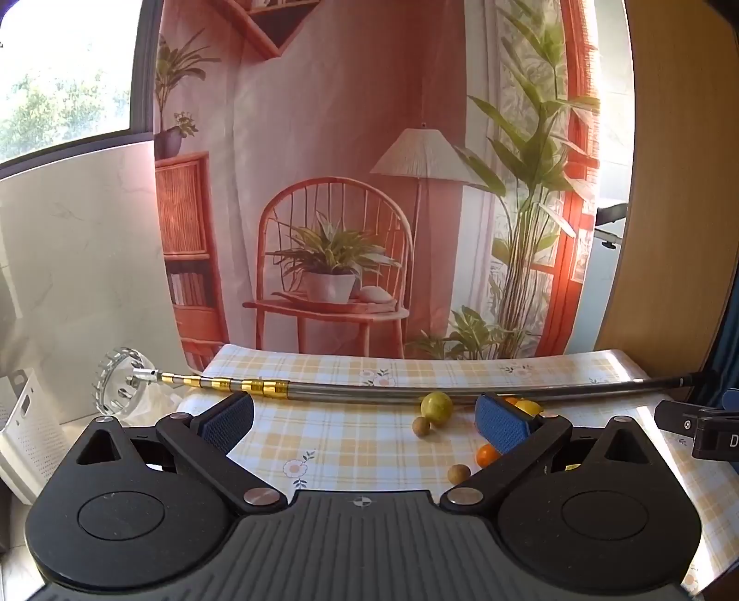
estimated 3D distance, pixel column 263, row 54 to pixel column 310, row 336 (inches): 31.2
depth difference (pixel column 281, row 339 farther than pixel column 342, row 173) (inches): 8.7
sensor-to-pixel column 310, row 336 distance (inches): 38.9
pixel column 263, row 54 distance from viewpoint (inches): 26.1
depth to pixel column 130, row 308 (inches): 43.1
